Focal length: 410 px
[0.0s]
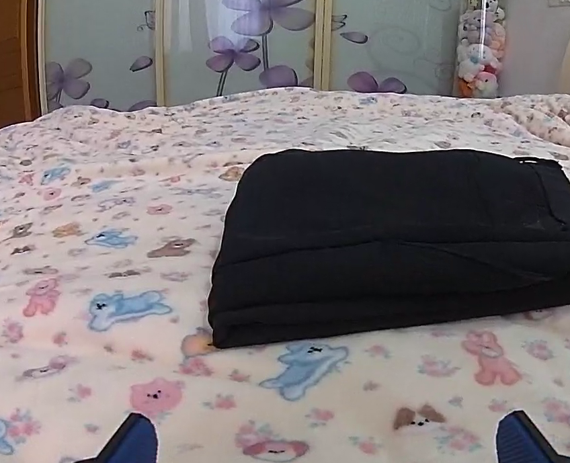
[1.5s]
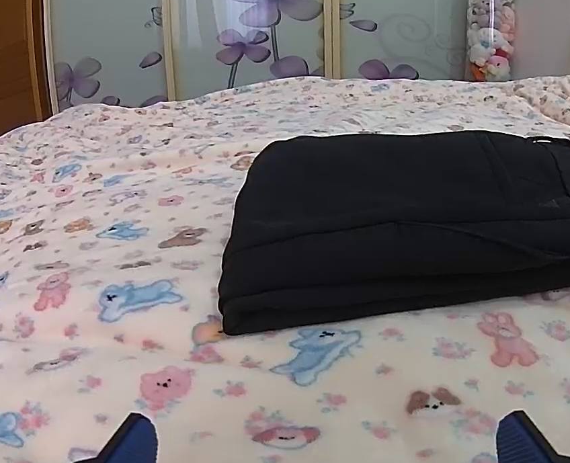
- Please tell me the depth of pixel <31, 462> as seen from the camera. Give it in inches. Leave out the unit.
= 5.2
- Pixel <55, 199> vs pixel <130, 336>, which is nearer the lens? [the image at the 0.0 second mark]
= pixel <130, 336>
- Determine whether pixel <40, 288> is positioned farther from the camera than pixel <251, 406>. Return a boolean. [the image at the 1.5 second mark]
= true
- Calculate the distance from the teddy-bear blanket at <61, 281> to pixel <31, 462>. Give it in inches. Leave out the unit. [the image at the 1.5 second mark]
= 5.8
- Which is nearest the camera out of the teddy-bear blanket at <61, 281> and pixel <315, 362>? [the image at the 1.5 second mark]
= pixel <315, 362>
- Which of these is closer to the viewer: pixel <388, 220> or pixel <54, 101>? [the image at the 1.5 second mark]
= pixel <388, 220>
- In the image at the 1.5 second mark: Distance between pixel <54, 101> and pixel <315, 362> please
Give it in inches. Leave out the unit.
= 97.6
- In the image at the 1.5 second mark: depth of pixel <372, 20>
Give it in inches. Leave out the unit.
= 78.4
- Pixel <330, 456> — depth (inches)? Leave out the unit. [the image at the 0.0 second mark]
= 5.6
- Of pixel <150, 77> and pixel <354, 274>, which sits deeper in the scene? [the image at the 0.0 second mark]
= pixel <150, 77>
